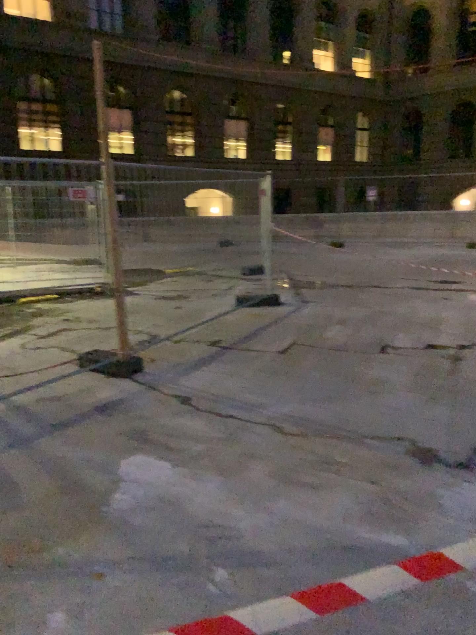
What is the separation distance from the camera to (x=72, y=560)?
2414 millimetres

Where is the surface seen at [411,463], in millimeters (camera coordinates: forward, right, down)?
(3182, 1055, 926)

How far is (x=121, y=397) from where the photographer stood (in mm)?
4367

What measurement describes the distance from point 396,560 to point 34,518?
1813 millimetres

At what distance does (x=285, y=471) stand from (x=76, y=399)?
200cm

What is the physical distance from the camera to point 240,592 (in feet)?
7.17

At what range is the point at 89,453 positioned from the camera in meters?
3.44

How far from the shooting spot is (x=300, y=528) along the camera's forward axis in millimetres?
2596

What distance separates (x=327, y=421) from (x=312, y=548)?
1474 mm

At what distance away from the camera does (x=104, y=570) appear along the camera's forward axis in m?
2.34

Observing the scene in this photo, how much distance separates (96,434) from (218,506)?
4.22 ft

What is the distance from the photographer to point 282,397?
171 inches

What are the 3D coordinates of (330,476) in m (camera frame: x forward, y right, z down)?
(3.09, 0.54, 0.97)

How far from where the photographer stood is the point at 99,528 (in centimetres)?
265

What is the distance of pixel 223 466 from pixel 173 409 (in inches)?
39.3

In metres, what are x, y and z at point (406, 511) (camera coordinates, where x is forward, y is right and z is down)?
(2.70, 0.87, 1.03)

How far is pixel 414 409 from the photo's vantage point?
398 cm
